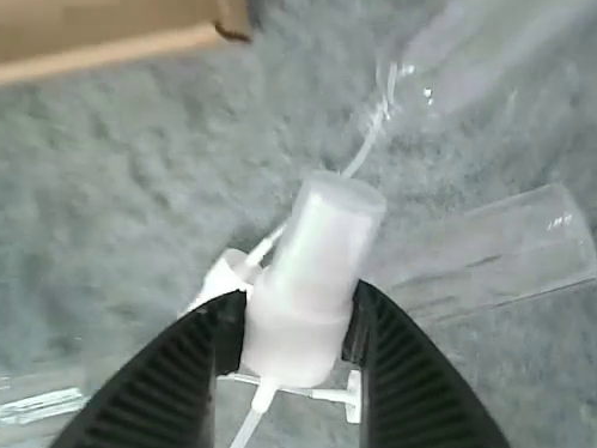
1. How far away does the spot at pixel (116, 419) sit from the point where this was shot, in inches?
about 3.5 in
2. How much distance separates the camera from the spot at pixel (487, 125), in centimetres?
about 21.6 cm
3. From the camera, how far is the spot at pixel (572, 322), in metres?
about 0.238 m
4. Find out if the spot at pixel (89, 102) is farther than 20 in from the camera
no
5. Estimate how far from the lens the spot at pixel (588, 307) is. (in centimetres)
about 23.4 cm
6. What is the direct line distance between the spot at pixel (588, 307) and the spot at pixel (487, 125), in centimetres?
about 9.4 cm
